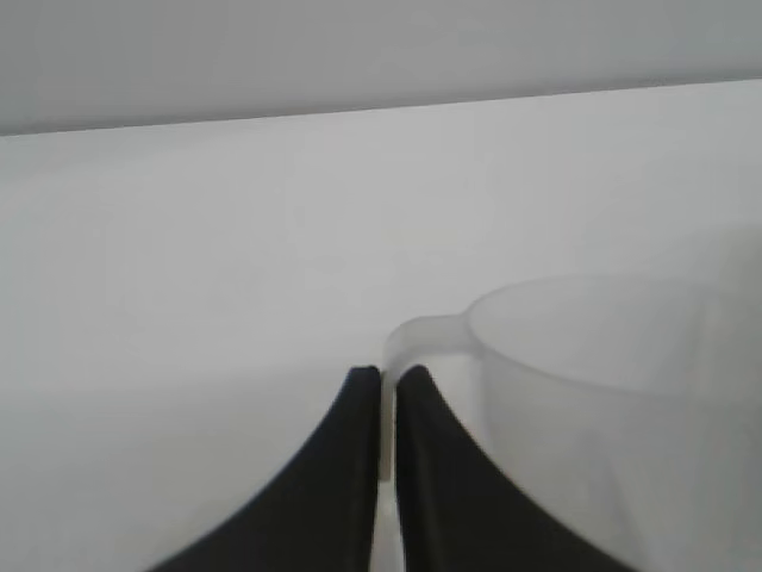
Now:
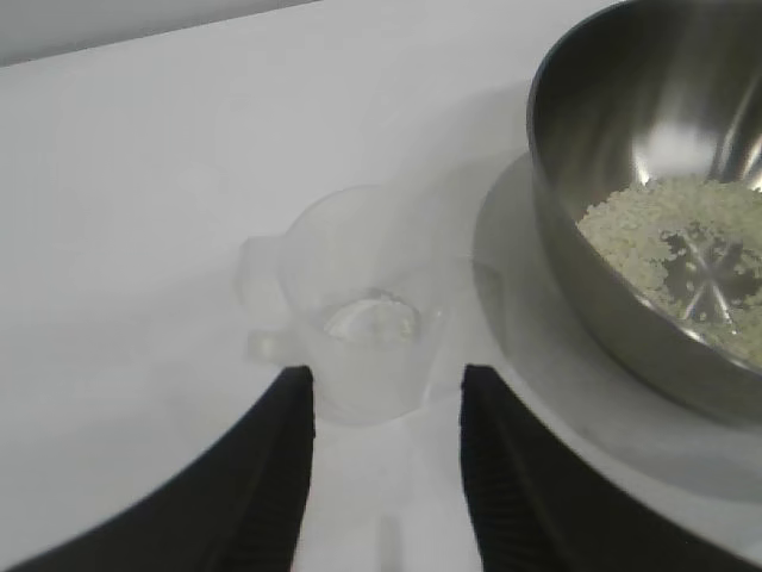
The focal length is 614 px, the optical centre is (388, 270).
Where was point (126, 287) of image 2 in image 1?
[261, 403]
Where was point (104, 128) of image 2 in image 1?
[283, 201]
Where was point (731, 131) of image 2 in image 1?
out of view
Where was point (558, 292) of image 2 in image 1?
out of view
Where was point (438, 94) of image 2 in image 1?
[708, 219]
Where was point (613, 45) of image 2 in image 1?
out of view
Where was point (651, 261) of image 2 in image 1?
out of view
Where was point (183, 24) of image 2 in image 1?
[392, 107]
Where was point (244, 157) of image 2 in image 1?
[440, 260]
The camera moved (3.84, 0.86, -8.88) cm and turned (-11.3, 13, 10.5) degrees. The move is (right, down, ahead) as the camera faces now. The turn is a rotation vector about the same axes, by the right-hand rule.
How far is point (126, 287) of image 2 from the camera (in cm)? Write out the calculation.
In image 1: (261, 403)
Lens distortion: small
Without the rotation = (261, 403) rotated by (11.3, -13, -10.5) degrees = (129, 320)
Shift in y = 320 - 287 = 33 px
Pixels from centre = 320 - 270 = 50 px
Depth = (focal length · move down - pixels from centre · move ahead) / shift = (614 · 0.86 - 50 · (-8.88)) / 33 = (528.04 - (-444)) / 33 = 972.04 / 33 = 29.5 cm
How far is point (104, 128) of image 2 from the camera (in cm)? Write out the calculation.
In image 1: (283, 201)
Lens distortion: small
Without the rotation = (283, 201) rotated by (11.3, -13, -10.5) degrees = (99, 101)
Shift in y = 101 - 128 = -27 px
Pixels from centre = 101 - 270 = -169 px
Depth = (focal length · move down - pixels from centre · move ahead) / shift = (614 · 0.86 - (-169) · (-8.88)) / (-27) = (528.04 - 1500.72) / (-27) = -972.68 / (-27) = 36.0 cm
